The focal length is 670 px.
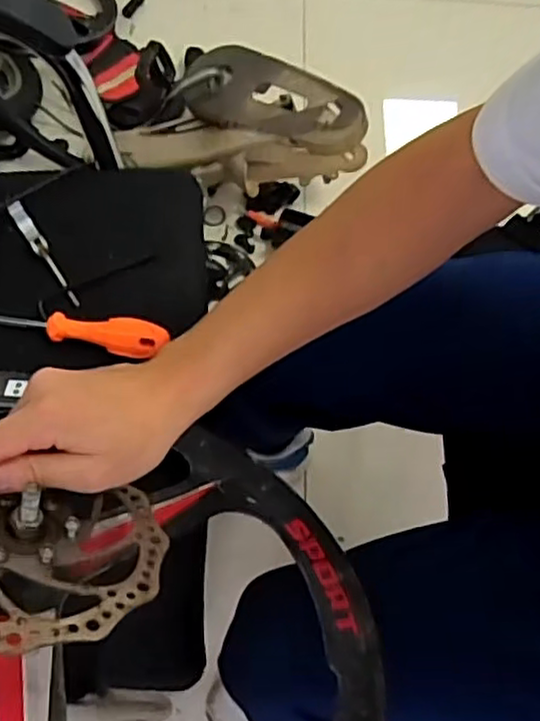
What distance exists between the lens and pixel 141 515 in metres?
0.392

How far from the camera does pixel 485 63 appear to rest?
1.897 meters

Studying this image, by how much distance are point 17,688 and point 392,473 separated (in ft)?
2.483

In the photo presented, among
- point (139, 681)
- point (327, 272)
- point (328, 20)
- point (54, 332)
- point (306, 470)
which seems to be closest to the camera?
point (327, 272)

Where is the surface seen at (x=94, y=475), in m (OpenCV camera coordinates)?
(-0.096, 0.063, 0.360)

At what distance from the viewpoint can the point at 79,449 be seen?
355 mm

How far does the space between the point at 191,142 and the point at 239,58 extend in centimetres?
15.8

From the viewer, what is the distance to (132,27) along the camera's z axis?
4.685 feet

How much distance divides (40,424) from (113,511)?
116mm

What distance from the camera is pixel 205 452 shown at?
20.34 inches

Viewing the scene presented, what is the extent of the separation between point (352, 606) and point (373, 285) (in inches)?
7.70

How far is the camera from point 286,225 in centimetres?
114.4

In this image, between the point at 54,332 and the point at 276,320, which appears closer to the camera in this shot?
the point at 276,320

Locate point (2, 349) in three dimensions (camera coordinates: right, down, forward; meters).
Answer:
(-0.237, -0.009, 0.577)

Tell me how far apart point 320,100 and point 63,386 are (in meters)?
0.808

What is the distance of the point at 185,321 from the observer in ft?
2.086

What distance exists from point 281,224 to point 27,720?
3.098 feet

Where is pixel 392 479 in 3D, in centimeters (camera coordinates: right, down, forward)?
(17.8, 17.4, 100.5)

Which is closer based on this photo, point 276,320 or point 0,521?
point 0,521

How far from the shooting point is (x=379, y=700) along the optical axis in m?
0.356

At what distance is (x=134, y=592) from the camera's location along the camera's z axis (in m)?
0.339

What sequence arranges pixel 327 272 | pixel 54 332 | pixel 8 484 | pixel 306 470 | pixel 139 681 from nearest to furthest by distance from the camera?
1. pixel 8 484
2. pixel 327 272
3. pixel 139 681
4. pixel 54 332
5. pixel 306 470

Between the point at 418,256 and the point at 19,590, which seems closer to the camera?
the point at 19,590
